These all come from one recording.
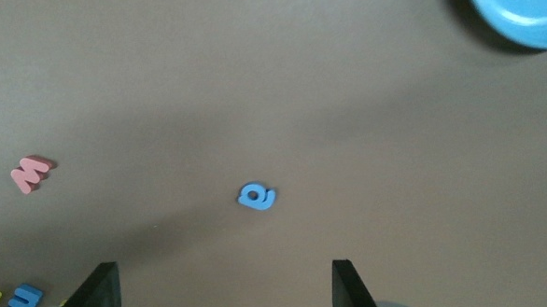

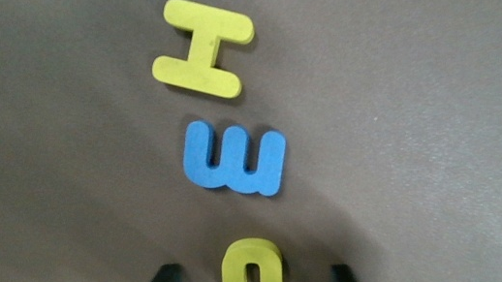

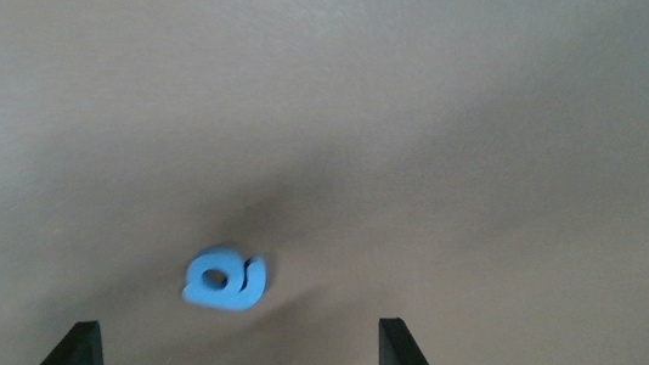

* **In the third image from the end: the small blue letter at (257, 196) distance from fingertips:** 19 cm
